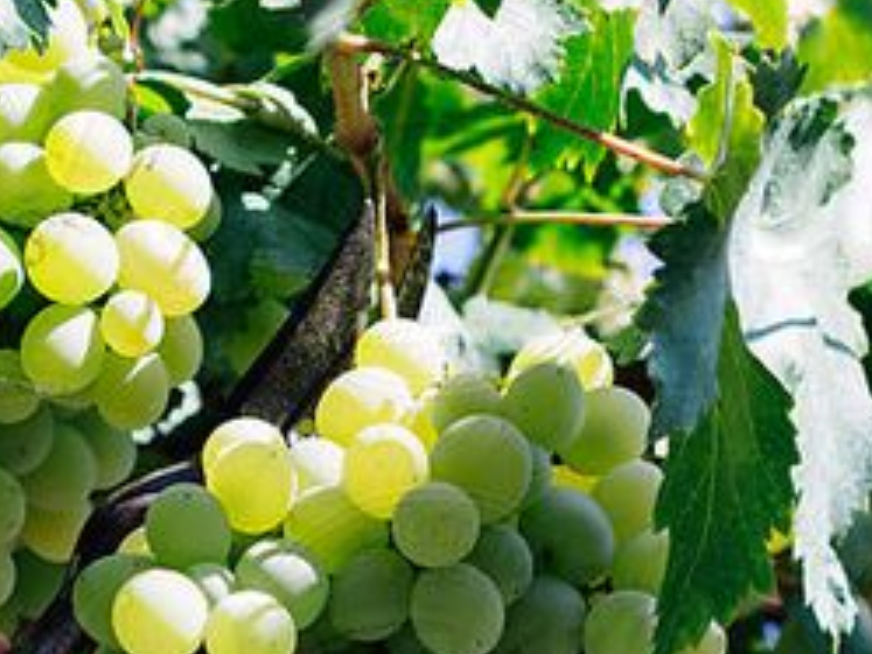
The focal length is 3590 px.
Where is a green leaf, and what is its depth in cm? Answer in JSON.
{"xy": [814, 340], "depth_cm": 71.3}
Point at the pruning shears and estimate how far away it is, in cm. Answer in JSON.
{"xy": [47, 648], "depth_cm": 70.6}
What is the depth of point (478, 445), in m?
0.663
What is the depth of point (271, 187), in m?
0.800
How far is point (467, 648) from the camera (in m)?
0.654
